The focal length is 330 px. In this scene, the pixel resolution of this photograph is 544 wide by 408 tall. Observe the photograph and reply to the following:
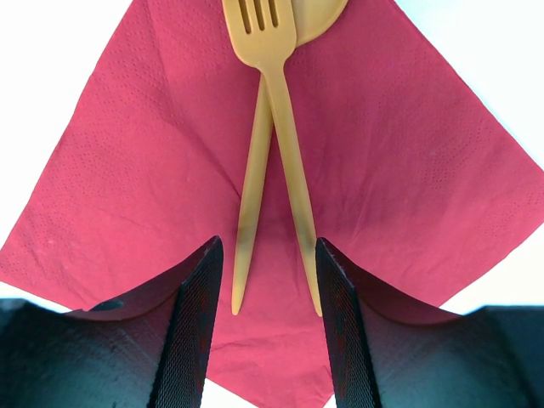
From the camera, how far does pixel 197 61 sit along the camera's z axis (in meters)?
0.12

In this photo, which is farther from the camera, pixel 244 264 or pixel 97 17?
pixel 244 264

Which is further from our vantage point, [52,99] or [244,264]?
[244,264]

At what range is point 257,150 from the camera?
0.445 ft

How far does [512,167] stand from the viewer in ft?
0.48

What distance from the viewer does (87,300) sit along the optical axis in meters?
0.17

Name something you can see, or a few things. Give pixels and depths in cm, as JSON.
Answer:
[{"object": "wooden fork", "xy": [292, 188], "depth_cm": 13.9}, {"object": "spoon", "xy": [249, 203], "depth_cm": 14.7}]

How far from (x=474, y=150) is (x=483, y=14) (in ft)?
0.17

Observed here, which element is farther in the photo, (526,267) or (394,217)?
(526,267)

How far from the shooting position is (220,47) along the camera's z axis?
0.398ft

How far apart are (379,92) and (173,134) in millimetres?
84

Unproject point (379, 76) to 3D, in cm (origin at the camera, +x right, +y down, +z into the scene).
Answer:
(4.1, -4.9, 12.8)

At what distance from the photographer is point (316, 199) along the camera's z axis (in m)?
0.15

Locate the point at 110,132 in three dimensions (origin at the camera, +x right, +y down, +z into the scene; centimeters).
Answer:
(-6.6, -2.9, 13.5)

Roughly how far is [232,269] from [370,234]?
0.229 ft

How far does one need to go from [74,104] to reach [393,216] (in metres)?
0.15

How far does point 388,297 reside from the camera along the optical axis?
0.266 feet

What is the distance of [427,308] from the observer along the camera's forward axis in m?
0.07
